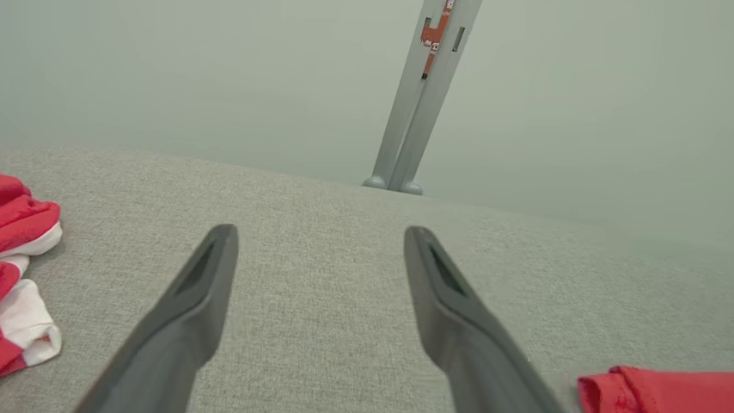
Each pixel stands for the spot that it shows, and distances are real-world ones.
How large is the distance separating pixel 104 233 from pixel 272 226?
116 millimetres

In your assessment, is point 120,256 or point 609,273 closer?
point 120,256

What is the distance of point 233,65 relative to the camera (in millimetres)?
616

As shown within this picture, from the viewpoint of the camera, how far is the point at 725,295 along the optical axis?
42.0 centimetres

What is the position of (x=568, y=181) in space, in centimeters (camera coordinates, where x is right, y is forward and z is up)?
(35.8, 80.7, 4.5)

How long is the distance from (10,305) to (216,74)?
1.648 ft

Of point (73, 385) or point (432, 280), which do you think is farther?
point (73, 385)

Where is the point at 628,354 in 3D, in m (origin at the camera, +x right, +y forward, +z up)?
(0.172, 0.296, -0.098)

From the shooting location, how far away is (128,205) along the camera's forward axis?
28.9 centimetres

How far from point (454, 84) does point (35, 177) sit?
22.93 inches

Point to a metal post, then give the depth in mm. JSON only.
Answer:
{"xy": [423, 92], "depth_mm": 691}

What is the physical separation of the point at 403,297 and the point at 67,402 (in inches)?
7.71

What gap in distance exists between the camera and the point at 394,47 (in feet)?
2.107

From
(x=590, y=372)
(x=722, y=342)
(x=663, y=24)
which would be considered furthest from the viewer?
(x=663, y=24)

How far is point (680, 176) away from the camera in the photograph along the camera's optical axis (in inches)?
32.99

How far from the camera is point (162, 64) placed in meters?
0.596

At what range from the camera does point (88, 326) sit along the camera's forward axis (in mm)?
196

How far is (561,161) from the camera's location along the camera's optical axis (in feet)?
2.573
